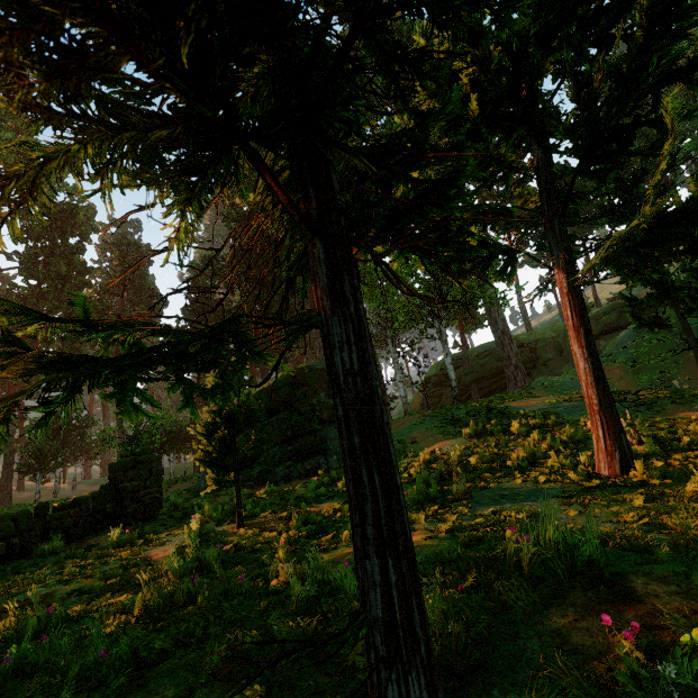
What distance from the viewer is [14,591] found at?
5.66 m

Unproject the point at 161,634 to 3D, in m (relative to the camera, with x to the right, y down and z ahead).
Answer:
(-1.38, 2.10, 2.66)

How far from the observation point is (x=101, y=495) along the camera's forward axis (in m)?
10.2

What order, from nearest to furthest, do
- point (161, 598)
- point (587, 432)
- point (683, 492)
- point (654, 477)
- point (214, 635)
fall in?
point (214, 635)
point (161, 598)
point (683, 492)
point (654, 477)
point (587, 432)

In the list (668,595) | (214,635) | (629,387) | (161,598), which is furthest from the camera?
(629,387)

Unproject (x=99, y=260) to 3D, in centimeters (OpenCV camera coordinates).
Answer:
(-4069, -1449, 5932)

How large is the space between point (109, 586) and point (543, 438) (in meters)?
10.3

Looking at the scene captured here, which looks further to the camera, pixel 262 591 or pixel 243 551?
pixel 243 551

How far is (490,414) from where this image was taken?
592 inches

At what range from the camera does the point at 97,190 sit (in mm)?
1008

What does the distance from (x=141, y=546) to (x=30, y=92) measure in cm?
907

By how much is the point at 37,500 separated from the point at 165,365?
40.3 m

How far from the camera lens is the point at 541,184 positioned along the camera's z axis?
26.3 ft

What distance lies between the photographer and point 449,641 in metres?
1.85

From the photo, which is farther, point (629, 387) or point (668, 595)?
point (629, 387)

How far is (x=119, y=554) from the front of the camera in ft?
22.9

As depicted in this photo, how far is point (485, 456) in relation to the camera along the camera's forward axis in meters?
9.19

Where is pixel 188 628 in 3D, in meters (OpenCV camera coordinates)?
(-1.23, 2.15, 2.78)

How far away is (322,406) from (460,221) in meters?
10.1

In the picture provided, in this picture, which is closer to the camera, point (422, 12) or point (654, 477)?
point (422, 12)

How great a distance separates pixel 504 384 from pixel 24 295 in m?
52.8

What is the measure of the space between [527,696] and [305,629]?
56.1 inches

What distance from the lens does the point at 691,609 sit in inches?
82.6
